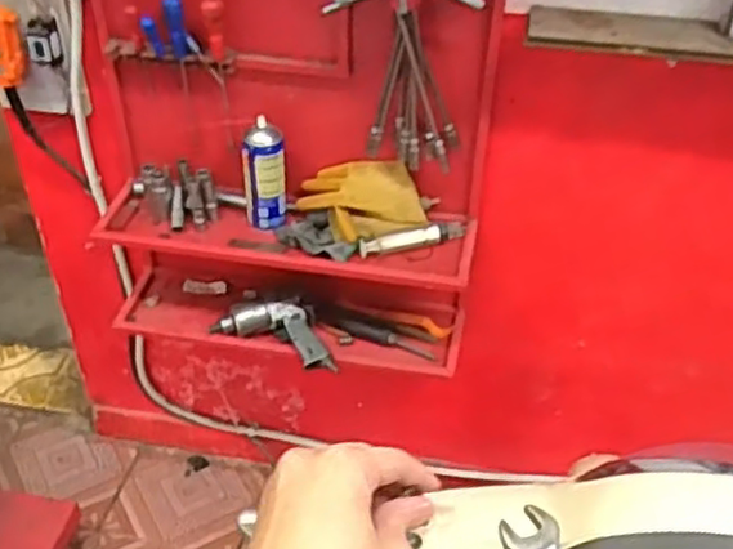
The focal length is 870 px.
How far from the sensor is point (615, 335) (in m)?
1.520

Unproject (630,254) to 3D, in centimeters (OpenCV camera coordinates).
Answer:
(42.9, -3.1, 143.3)

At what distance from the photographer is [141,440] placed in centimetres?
192.7

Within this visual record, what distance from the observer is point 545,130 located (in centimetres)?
132.6

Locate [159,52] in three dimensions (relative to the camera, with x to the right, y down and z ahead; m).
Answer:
(-0.299, -0.317, 1.281)

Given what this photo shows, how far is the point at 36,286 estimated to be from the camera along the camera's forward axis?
7.286 ft

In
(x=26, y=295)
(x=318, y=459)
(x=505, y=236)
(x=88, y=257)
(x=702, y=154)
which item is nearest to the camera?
(x=318, y=459)

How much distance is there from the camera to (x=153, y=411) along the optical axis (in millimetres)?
1833

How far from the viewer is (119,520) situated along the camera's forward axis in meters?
1.784

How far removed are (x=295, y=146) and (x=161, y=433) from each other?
2.694 ft

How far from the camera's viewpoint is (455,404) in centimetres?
168.6

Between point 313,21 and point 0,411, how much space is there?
125.8 centimetres

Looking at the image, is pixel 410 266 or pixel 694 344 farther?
pixel 694 344

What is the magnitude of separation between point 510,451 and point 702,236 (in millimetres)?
566

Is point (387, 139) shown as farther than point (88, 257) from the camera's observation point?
No

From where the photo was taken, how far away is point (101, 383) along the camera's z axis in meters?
1.809

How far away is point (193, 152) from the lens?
142.2cm

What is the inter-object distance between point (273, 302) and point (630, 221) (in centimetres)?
59.5

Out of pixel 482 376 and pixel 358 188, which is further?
pixel 482 376

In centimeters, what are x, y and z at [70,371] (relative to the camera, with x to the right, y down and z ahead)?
(-70.5, 23.2, 205.4)

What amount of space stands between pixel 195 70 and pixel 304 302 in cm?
40.9

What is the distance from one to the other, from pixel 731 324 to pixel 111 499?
1265mm

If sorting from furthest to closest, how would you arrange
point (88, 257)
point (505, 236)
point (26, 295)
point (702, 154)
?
point (26, 295) → point (88, 257) → point (505, 236) → point (702, 154)
